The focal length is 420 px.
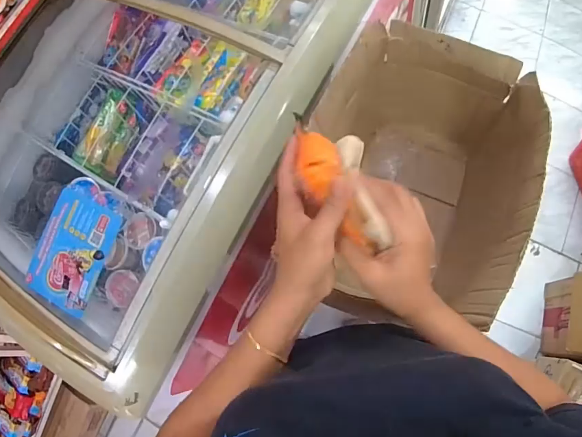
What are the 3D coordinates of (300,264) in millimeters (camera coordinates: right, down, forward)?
(8, 37, 335)

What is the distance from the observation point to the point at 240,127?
59.6 cm

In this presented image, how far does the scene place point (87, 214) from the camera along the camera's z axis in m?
0.58

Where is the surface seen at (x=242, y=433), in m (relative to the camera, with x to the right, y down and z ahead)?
(-0.032, 0.139, 0.245)

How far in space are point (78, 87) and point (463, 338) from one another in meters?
0.94

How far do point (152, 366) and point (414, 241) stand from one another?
0.40 metres

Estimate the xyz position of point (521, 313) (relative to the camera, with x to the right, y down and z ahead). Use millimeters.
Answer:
(745, 326, 1206)

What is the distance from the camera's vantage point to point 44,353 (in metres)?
0.55

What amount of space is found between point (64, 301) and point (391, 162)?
70.9 cm

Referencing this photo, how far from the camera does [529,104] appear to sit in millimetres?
558

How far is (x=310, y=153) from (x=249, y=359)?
188 millimetres

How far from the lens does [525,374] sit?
0.35 metres

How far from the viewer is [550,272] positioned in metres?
1.25

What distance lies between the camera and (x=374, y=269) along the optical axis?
1.179 ft

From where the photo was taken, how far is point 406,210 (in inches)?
14.60

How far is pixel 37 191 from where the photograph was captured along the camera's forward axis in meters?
0.85

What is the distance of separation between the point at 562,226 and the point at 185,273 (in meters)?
1.31
